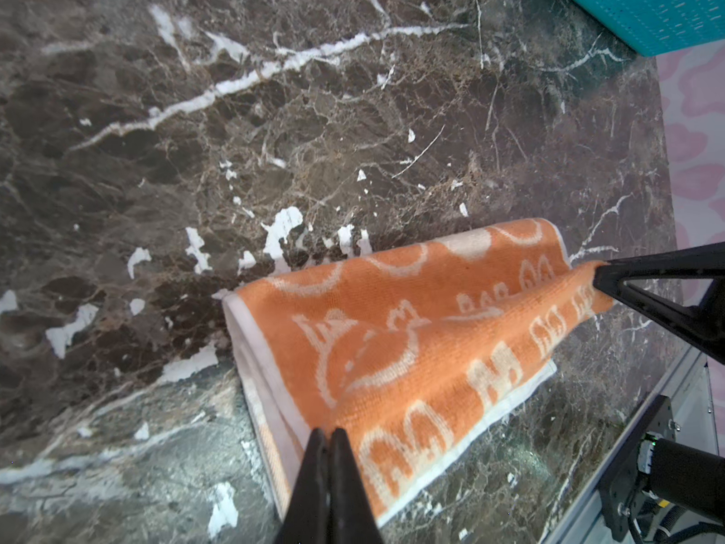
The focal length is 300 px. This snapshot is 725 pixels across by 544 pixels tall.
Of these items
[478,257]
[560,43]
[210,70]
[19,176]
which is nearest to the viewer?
[19,176]

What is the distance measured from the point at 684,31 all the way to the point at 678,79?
196 millimetres

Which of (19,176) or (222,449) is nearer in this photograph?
(19,176)

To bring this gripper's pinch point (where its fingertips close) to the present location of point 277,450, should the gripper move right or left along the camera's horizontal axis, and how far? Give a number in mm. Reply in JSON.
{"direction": "left", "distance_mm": 30}

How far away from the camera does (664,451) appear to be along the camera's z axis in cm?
39.3

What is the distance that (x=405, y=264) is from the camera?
0.187m

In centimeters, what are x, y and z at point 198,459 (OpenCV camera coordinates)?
(-7.7, 8.2, 13.5)

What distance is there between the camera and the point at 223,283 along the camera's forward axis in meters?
0.142

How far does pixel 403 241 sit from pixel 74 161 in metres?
0.176

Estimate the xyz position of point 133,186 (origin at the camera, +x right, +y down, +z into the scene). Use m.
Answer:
(-0.099, -0.035, 0.121)

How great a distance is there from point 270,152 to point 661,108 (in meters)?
0.610

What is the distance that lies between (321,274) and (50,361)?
0.117 m

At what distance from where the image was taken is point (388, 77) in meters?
0.204

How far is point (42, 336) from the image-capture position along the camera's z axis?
103mm

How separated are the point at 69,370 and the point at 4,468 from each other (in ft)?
0.120

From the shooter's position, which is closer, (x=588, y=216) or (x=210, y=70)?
(x=210, y=70)

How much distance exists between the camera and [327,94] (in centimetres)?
17.7

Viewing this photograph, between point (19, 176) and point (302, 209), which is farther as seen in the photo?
point (302, 209)

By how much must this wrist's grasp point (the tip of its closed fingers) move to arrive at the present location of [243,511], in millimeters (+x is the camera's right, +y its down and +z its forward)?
(-47, 61, 53)

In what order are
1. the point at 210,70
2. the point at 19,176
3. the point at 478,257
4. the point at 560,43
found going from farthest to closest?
the point at 560,43 → the point at 478,257 → the point at 210,70 → the point at 19,176

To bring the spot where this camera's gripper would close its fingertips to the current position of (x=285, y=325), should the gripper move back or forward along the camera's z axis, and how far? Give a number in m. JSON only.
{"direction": "forward", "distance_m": 0.046}

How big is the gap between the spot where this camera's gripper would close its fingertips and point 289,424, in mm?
37

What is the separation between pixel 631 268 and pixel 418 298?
15.0cm

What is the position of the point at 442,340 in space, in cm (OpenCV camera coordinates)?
(3.8, 3.1, 15.6)

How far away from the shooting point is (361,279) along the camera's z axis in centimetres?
16.9

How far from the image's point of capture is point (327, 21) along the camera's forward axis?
7.02 inches

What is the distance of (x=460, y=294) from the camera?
0.207m
